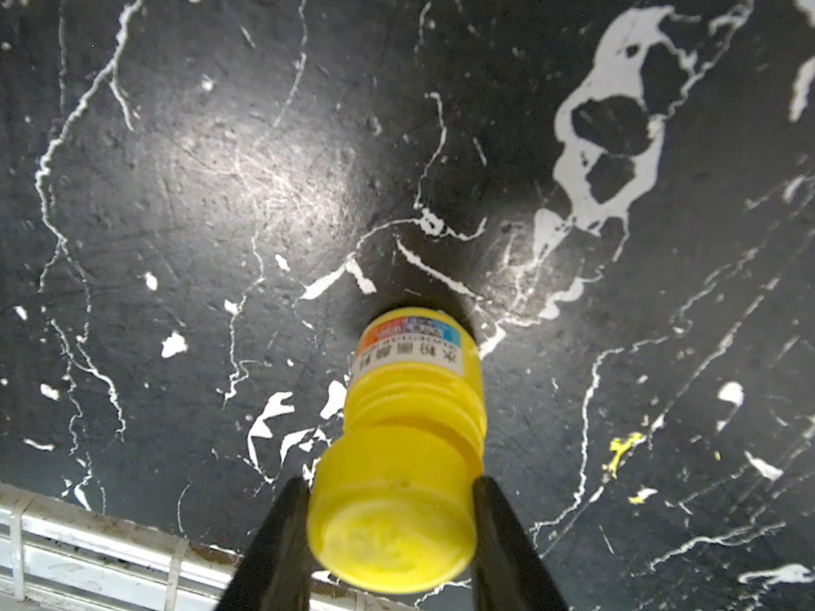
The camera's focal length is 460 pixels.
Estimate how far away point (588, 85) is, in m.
0.09
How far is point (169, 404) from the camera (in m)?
0.14
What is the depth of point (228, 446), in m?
0.15
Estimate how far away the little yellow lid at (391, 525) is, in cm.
7.9
